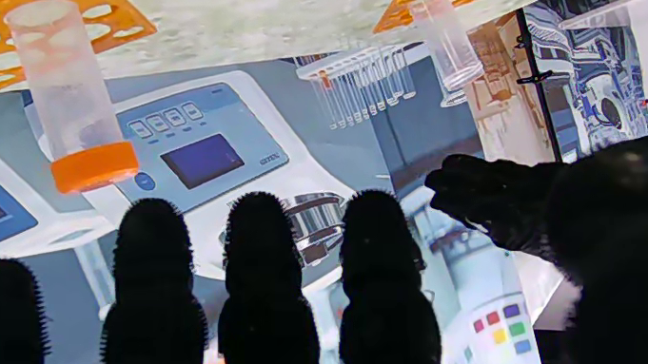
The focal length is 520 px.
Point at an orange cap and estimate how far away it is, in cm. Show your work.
Pixel: (104, 164)
Opposite edges: (54, 179), (135, 156)
Size in pixels = sqrt((135 - 54)^2 + (179 - 156)^2) = 84 px
Actual size: about 3.2 cm
Depth = focal length * actual size / size in pixels = 520 * 3.2 / 84 = 19.8 cm
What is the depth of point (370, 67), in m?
1.212
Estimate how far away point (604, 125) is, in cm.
213.0
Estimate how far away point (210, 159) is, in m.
0.799
